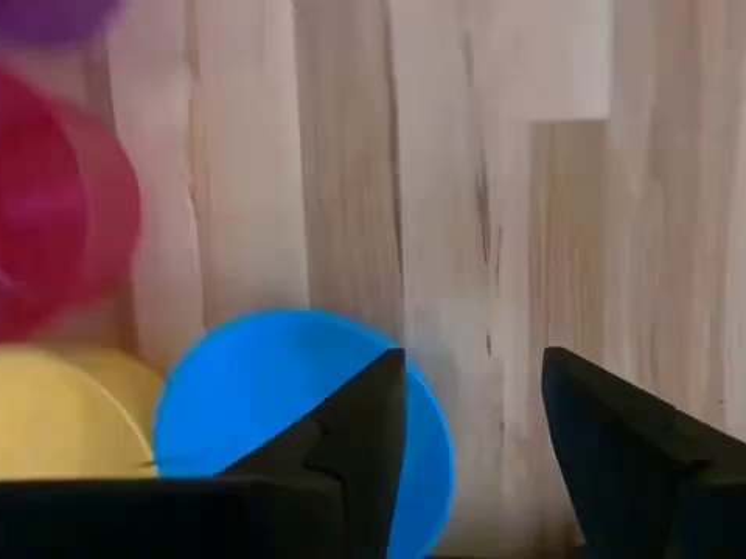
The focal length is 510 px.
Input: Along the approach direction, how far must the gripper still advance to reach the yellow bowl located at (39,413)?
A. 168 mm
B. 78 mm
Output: B. 78 mm
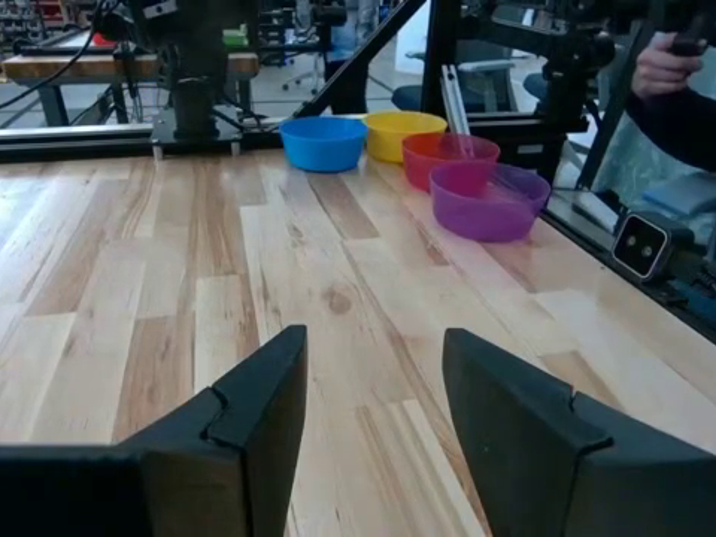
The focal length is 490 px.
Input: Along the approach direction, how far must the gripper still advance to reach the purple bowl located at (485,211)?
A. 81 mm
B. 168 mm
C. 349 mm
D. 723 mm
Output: C. 349 mm
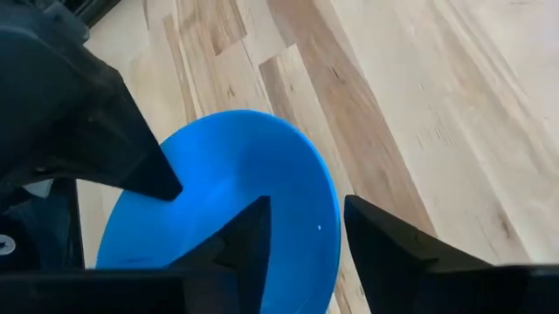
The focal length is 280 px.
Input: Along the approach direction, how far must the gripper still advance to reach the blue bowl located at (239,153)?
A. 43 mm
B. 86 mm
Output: A. 43 mm
